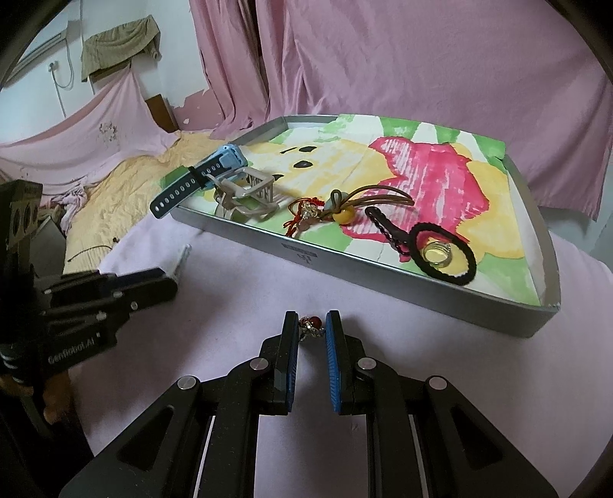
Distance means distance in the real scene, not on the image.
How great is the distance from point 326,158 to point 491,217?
197 millimetres

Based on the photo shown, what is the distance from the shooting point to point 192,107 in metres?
1.60

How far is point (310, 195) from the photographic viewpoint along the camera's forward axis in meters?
0.21

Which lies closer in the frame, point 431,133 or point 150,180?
point 431,133

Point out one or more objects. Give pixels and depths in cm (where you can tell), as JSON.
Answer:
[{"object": "small red beaded trinket", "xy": [311, 326], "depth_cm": 12.4}, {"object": "blue watch", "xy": [207, 172], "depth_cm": 18.8}, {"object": "black hair tie", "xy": [444, 252]}, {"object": "silver tray", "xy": [345, 268], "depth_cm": 13.2}, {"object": "yellow bead", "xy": [342, 215], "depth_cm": 17.3}]

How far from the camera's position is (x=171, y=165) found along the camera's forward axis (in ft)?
4.34

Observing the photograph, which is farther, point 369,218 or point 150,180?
point 150,180

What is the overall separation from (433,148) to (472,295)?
0.23 metres

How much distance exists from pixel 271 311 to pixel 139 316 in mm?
115

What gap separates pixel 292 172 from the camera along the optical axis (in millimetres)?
251

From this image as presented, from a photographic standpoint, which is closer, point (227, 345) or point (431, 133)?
point (227, 345)

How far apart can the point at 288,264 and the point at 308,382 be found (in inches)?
3.22

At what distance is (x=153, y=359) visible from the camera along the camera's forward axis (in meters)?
0.13

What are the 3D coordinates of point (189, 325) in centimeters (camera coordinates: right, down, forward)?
(-8.2, 4.6, 14.2)

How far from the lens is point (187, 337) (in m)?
0.14

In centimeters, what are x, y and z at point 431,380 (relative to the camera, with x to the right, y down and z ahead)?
(4.1, 4.1, 6.4)

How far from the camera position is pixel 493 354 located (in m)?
0.10

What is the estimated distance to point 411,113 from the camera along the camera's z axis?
2.255ft
